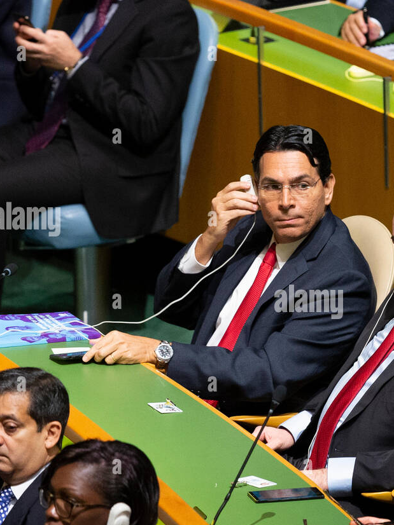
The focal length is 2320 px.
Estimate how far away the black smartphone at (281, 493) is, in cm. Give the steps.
Edges: (250, 497), (322, 492)
True span across the line of sight: about 15.5 cm
Span in the image = sqrt((322 - 250)^2 + (497 - 492)^2) = 72 px
Distance = focal length * true span / span in the image = 2320 * 15.5 / 72 = 499.4 cm
